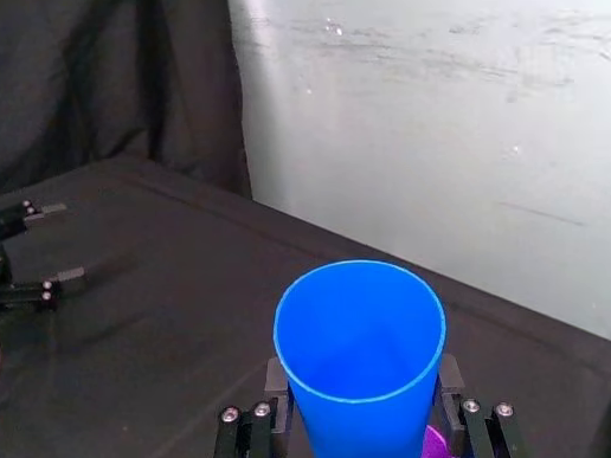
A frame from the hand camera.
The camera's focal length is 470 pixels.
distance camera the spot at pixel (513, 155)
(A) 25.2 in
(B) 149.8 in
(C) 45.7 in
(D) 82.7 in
A
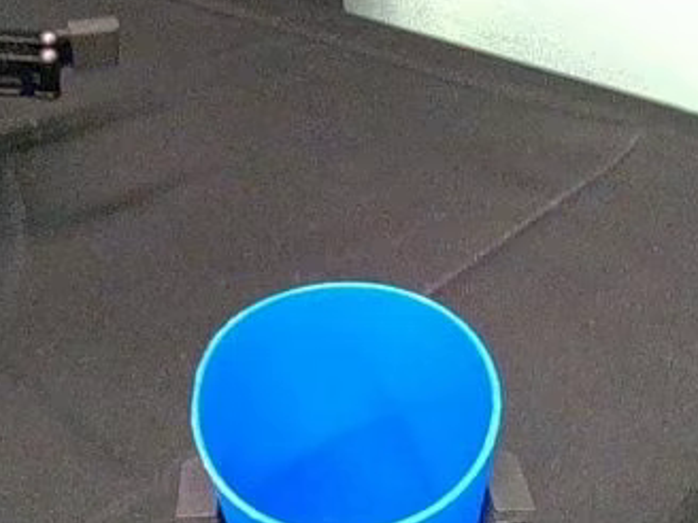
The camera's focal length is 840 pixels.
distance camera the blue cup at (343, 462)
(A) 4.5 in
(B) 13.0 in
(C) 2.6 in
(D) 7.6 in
D
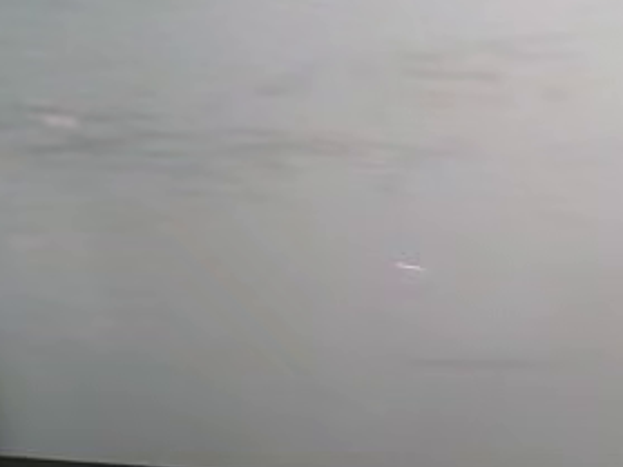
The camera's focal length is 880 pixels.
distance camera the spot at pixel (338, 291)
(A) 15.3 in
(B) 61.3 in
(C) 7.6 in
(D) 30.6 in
D
